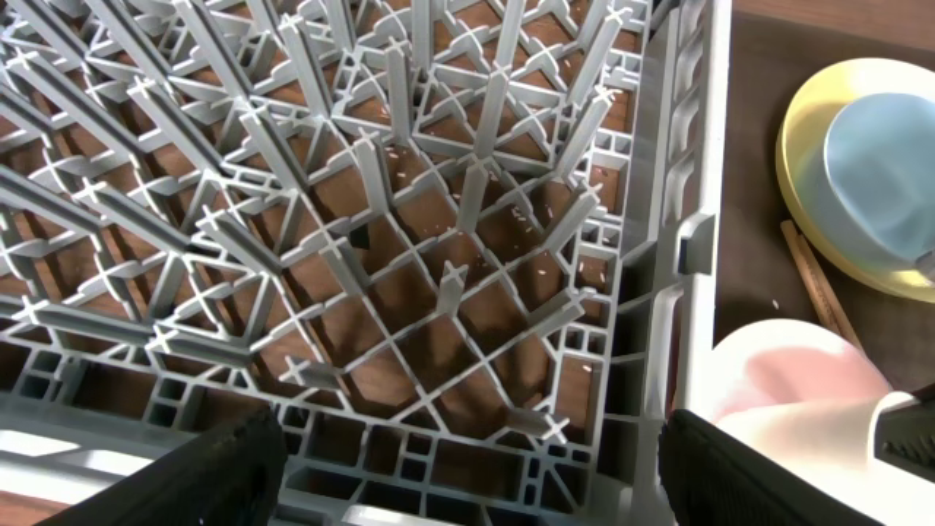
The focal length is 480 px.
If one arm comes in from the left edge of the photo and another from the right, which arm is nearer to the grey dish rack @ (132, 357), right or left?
left
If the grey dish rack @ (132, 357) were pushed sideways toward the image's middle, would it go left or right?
right
